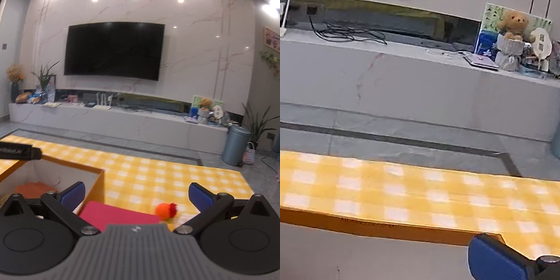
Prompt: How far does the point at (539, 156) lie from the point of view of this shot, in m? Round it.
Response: About 1.8 m.

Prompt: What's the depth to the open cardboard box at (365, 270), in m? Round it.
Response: About 0.3 m.

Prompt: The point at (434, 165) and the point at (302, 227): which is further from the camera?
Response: The point at (434, 165).

